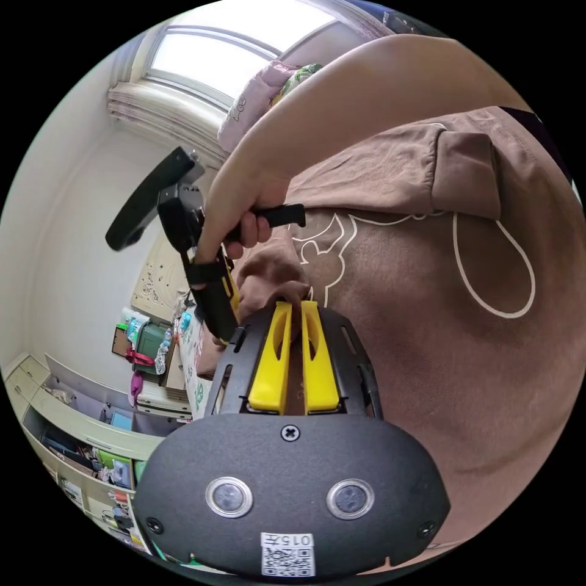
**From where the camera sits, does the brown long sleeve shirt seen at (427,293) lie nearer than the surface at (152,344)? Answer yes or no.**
yes

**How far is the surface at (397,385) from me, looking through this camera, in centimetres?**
Roughly 11.1 cm.

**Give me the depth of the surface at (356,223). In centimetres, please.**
Roughly 20.6 cm.

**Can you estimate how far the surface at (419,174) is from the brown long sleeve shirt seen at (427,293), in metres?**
I get 0.159 m.

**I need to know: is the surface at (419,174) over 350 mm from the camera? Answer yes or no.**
no

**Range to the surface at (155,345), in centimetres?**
Maybe 159.2 cm.

